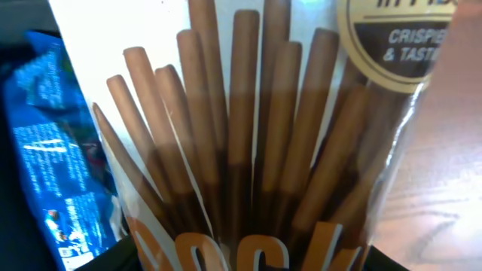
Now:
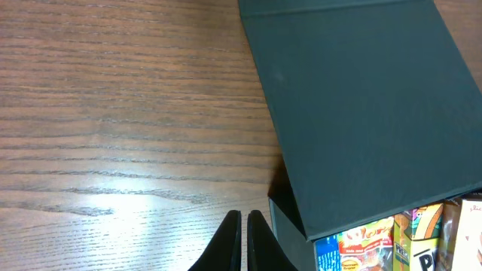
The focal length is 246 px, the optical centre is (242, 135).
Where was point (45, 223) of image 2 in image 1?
out of view
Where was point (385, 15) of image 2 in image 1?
out of view
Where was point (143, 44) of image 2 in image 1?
out of view
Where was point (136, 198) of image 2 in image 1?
out of view
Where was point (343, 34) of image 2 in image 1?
out of view
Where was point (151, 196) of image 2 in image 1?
out of view
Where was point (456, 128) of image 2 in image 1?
out of view
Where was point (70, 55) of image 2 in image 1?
out of view
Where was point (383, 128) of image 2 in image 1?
out of view
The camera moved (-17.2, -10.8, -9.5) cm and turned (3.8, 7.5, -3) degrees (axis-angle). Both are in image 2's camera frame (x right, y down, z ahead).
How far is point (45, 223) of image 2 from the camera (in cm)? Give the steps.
In image 1: out of view, so can't triangulate
Depth ≈ 19.6 cm
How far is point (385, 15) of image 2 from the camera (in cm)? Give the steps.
In image 1: out of view, so can't triangulate
Depth ≈ 23.1 cm
